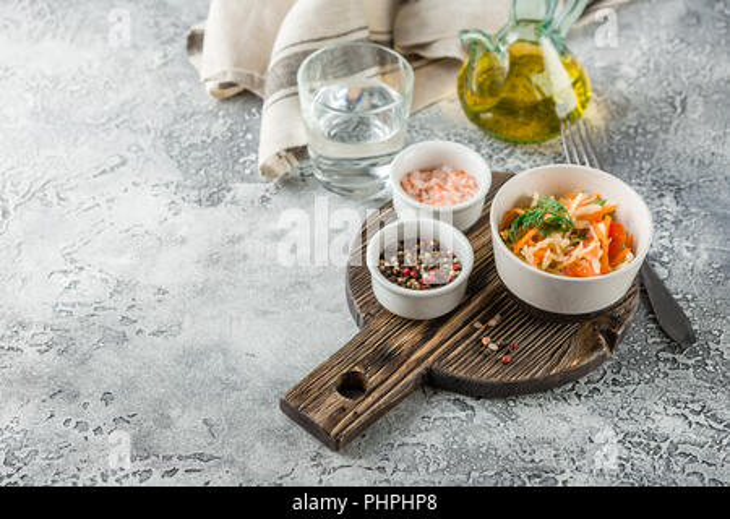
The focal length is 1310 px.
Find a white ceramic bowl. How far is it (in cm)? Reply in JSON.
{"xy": [563, 284], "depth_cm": 83.3}
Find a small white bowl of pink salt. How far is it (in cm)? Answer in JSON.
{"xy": [440, 184], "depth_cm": 93.2}
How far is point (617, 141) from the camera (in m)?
1.008
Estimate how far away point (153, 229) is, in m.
0.949
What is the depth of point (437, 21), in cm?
105.6
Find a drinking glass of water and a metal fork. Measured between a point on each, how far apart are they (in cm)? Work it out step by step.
Drinking glass of water: pixel (354, 114), depth ≈ 91.4 cm
Metal fork: pixel (648, 274), depth ≈ 89.7 cm
Gap in the image plane ≈ 23.0 cm
Depth gap = 91.4 − 89.7 = 1.7 cm
Straight-line distance = √(gap in the image plane² + depth gap²) = √(23.0² + 1.7²) = 23.1 cm
